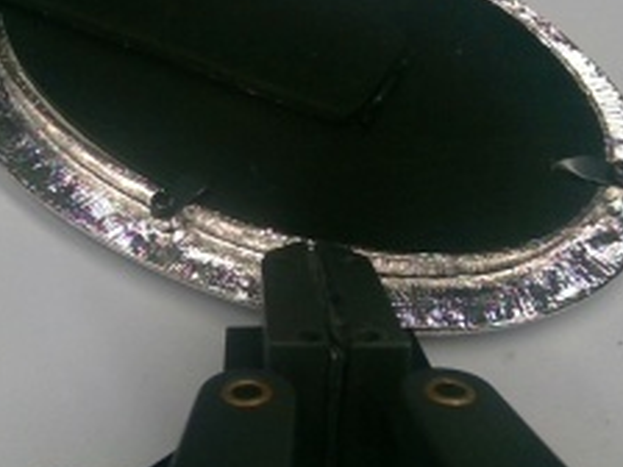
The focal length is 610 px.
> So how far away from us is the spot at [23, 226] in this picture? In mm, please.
Approx. 112 mm.
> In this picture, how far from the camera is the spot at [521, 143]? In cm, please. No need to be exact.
Approx. 14 cm.
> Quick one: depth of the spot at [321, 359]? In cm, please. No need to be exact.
Approx. 7 cm.
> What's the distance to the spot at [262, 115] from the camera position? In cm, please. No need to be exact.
Approx. 13 cm.
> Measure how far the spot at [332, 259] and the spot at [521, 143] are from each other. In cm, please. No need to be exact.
Approx. 7 cm.
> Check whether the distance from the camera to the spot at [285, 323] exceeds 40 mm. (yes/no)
Yes.
